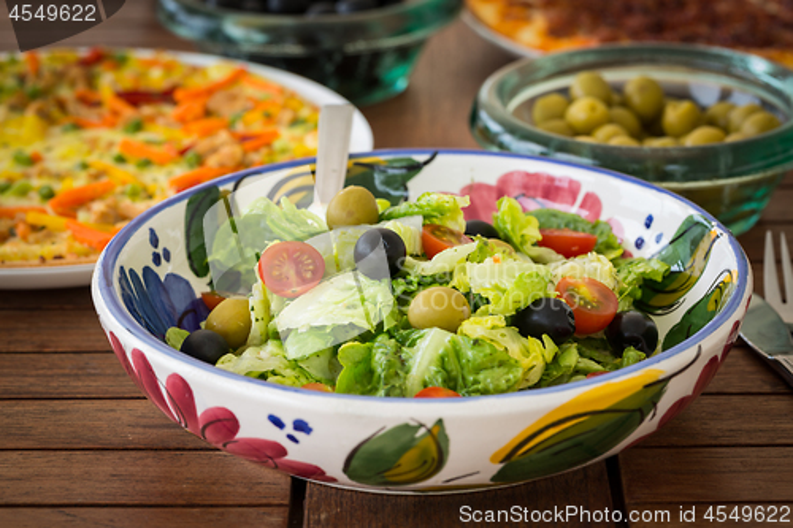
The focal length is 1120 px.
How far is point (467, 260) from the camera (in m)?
0.49
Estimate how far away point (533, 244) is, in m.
0.54
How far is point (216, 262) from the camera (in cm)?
53.8
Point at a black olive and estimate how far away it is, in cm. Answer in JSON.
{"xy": [546, 319], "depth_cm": 45.0}
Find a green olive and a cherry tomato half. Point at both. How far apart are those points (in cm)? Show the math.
Green olive: at (438, 309), depth ≈ 45.1 cm
Cherry tomato half: at (291, 268), depth ≈ 47.6 cm
Difference in the image plane ≈ 6.4 cm
Depth difference = 47.6 − 45.1 = 2.5 cm
Straight-line distance = √(difference in the image plane² + depth difference²) = √(6.4² + 2.5²) = 6.9 cm
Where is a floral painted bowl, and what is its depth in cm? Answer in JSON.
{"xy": [430, 427], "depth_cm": 38.4}
